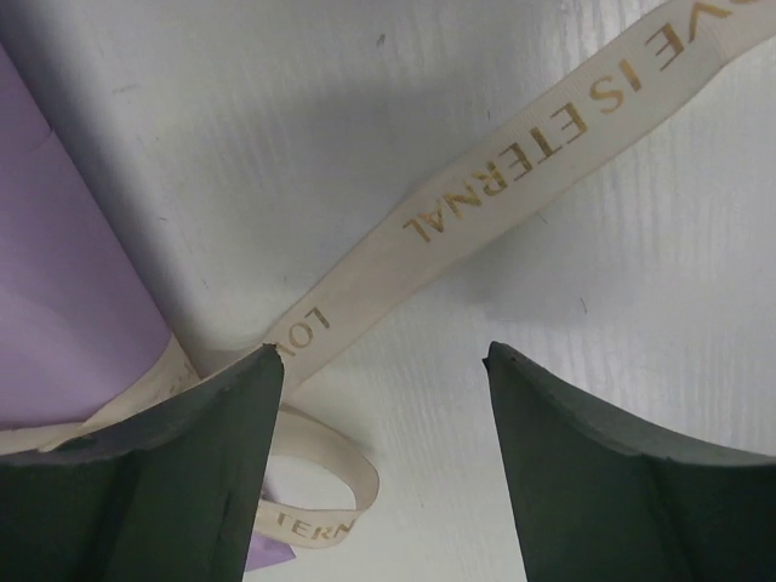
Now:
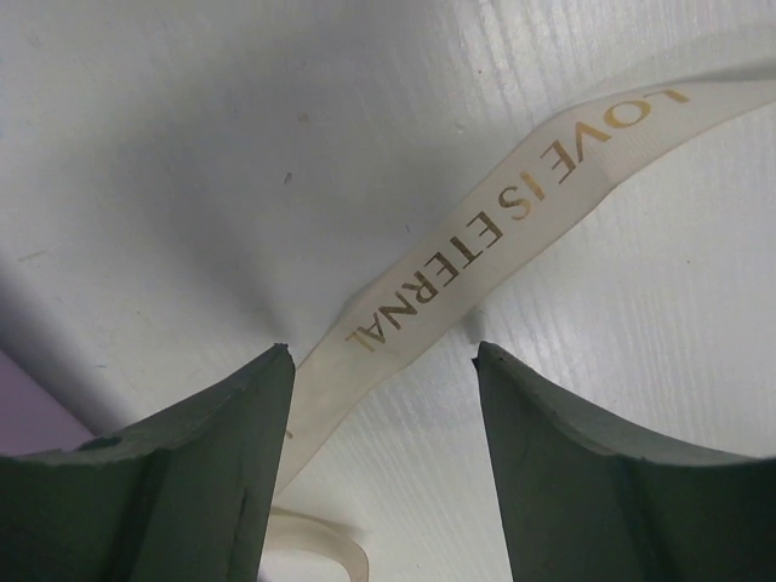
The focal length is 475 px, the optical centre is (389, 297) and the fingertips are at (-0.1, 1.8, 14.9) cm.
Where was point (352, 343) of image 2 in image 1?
[409, 231]
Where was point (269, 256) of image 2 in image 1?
[346, 122]
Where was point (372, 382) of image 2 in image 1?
[421, 277]
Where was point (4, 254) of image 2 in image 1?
[101, 81]
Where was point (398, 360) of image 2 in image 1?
[453, 254]
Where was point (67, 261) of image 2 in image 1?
[155, 99]
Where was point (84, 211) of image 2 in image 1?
[181, 48]
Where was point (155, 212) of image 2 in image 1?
[246, 59]
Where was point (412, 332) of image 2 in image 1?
[474, 224]
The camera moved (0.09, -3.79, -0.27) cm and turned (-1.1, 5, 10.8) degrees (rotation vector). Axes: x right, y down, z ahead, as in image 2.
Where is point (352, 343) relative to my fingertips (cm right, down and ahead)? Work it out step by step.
Same point in image 1: (409, 231)
Lens distortion: small
Corrected for the turn = (409, 231) rotated by (1.1, -5, -10.8) degrees = (354, 223)
Shift in y = 223 - 343 = -120 px
Pixels from centre = 223 - 297 = -74 px
Depth = (focal length × move down - pixels from centre × move ahead) / shift = (475 × (-3.79) - (-74) × (-0.27)) / (-120) = (-1800.25 - 19.98) / (-120) = -1820.23 / (-120) = 15.2 cm
Right of the camera = (x - centre x) × depth / focal length = (352 - 389) × 15.2 / 475 = -1.2 cm
Down from the camera = (y - centre y) × depth / focal length = (343 - 297) × 15.2 / 475 = 1.5 cm
Offset = (right, down, depth) - fingertips = (-1.2, 1.5, 15.2) - (-0.1, 1.8, 14.9) = (-1.1, -0.3, 0.3) cm
Between the fingers? yes
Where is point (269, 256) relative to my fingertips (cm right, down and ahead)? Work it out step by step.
Same point in image 1: (346, 122)
Lens distortion: small
Corrected for the turn = (346, 122) rotated by (1.1, -5, -10.8) degrees = (270, 124)
Shift in y = 124 - 256 = -132 px
Pixels from centre = 124 - 297 = -173 px
Depth = (focal length × move down - pixels from centre × move ahead) / shift = (475 × (-3.79) - (-173) × (-0.27)) / (-132) = (-1800.25 - 46.71) / (-132) = -1846.96 / (-132) = 14.0 cm
Right of the camera = (x - centre x) × depth / focal length = (269 - 389) × 14.0 / 475 = -3.5 cm
Down from the camera = (y - centre y) × depth / focal length = (256 - 297) × 14.0 / 475 = -1.2 cm
Offset = (right, down, depth) - fingertips = (-3.5, -1.2, 14.0) - (-0.1, 1.8, 14.9) = (-3.4, -3.0, -0.9) cm
Between the fingers? no
